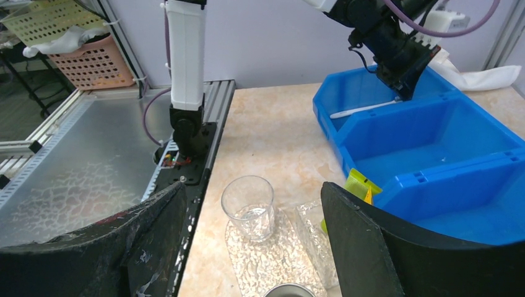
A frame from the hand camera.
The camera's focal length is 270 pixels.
from the fingertips, is the blue divided bin @ <464, 202> under 0.68 m away
Return a boolean.

True

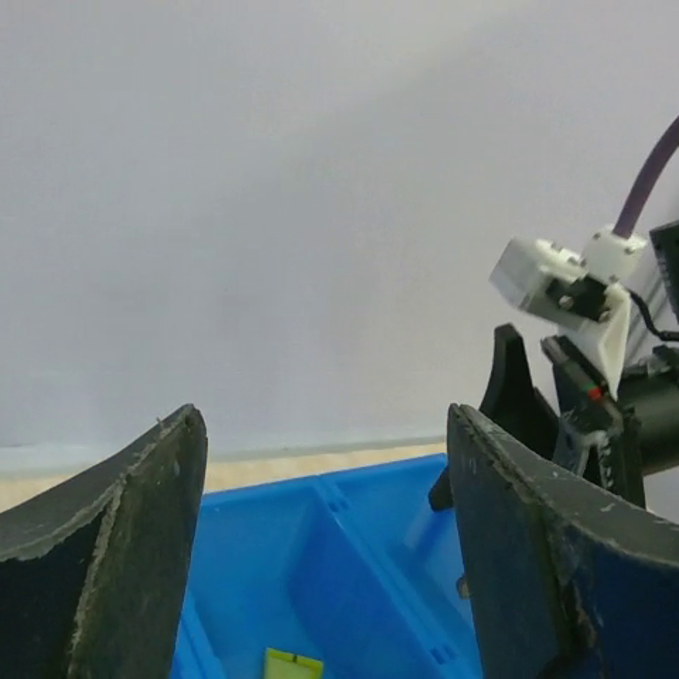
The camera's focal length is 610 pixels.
from the fingertips, is the blue divided bin @ <326, 562> under 0.6 m away
Return a boolean.

True

